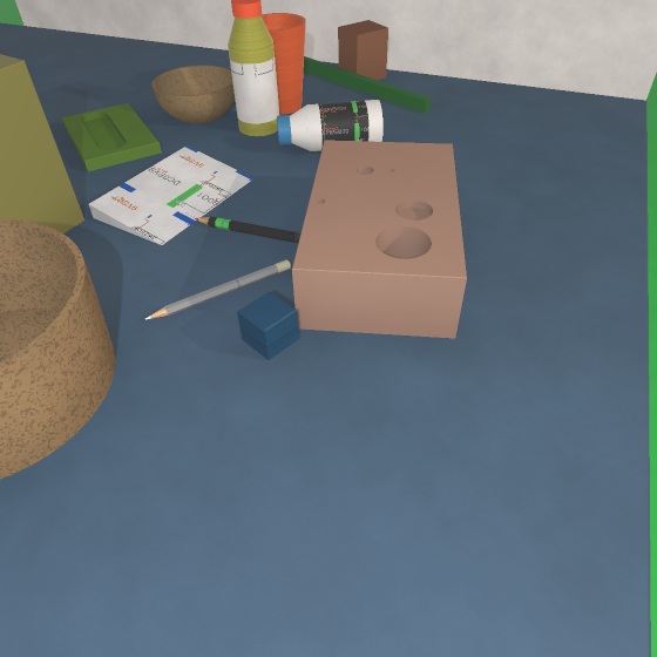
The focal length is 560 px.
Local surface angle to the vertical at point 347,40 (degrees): 0°
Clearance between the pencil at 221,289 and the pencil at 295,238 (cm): 2.9cm
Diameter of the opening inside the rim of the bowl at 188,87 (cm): 9.3cm
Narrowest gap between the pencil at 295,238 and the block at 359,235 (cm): 0.6cm
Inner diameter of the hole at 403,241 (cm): 3.9cm
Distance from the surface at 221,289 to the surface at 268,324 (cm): 8.2cm
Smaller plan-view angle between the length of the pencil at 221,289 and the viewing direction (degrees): 59°
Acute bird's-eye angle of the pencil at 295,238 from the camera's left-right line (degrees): 19°
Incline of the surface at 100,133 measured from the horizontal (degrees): 1°
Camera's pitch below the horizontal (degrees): 44°
